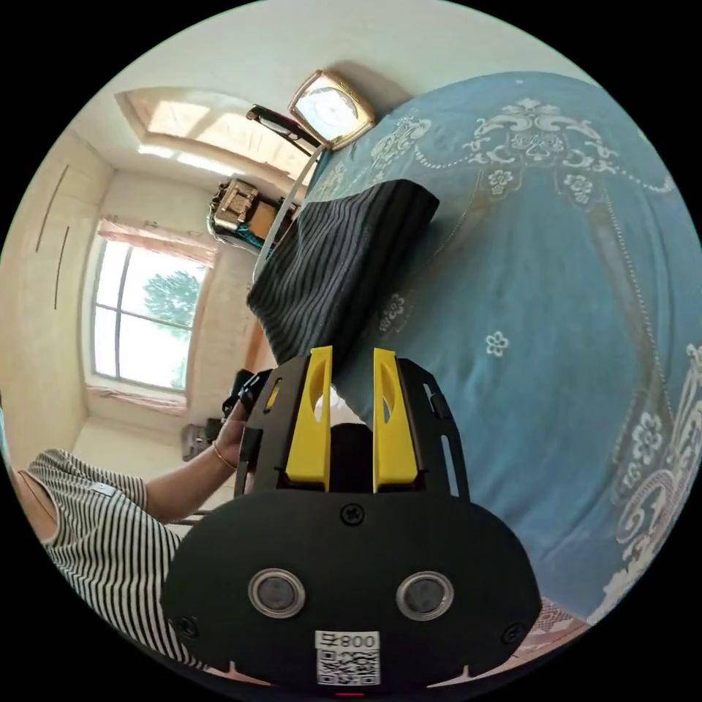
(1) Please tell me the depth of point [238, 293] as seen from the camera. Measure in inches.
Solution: 106.3 inches from the camera.
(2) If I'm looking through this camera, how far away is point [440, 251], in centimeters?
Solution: Looks like 23.7 centimeters.
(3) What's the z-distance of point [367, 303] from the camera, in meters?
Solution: The depth is 0.289 meters.
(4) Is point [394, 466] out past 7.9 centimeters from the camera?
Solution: no
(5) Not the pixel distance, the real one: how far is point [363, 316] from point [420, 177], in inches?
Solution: My estimate is 12.1 inches.
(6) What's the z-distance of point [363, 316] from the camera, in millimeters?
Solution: 297 millimeters.
